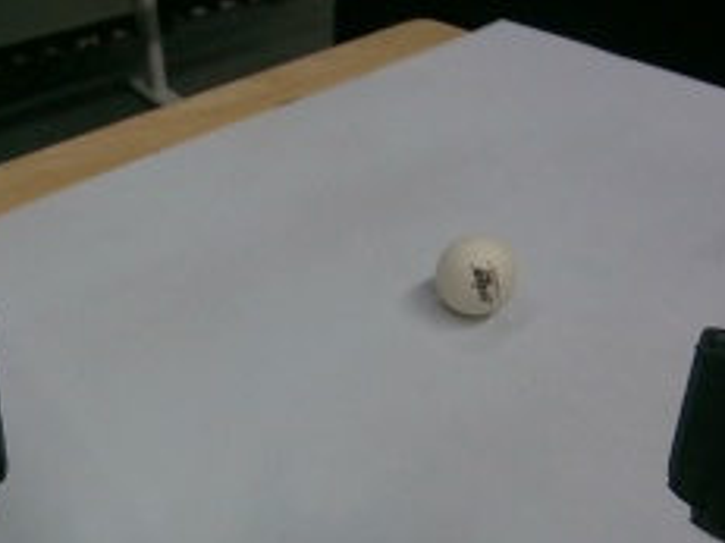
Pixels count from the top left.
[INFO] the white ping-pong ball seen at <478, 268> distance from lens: 32.9 centimetres
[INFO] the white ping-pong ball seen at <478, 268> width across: 3.8 centimetres
